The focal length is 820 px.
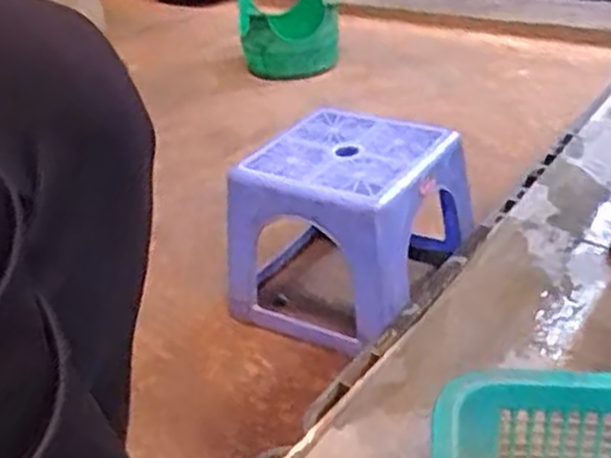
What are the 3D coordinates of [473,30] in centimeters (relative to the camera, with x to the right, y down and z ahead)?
(41.8, -49.5, 201.5)

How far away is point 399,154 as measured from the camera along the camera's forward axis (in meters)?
0.975

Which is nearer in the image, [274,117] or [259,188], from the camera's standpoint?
[259,188]

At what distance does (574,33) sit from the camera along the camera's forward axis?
1950 mm

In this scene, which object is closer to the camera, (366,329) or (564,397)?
(564,397)

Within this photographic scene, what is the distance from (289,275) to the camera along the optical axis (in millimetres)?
1183

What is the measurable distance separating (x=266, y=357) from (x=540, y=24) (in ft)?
4.603

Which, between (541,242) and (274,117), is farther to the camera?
(274,117)

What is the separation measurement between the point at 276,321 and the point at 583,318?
39.8 centimetres

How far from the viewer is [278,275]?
1183mm

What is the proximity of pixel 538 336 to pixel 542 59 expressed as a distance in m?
1.210

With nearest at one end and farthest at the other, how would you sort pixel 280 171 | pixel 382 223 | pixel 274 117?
pixel 382 223, pixel 280 171, pixel 274 117

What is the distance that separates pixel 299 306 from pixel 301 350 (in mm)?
98

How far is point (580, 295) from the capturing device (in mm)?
809

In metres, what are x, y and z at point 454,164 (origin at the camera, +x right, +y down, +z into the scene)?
(0.188, -0.081, 1.018)

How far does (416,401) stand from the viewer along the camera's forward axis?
0.705 m

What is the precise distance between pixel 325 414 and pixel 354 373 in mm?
65

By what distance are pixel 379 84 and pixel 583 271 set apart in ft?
3.216

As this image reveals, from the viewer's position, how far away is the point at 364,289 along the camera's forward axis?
35.88 inches

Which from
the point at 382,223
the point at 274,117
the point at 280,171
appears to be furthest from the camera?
the point at 274,117

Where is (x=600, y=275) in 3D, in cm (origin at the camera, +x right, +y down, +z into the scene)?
(30.7, 4.8, 83.4)

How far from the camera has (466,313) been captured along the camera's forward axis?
0.814m

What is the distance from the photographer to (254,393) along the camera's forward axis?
95.5cm
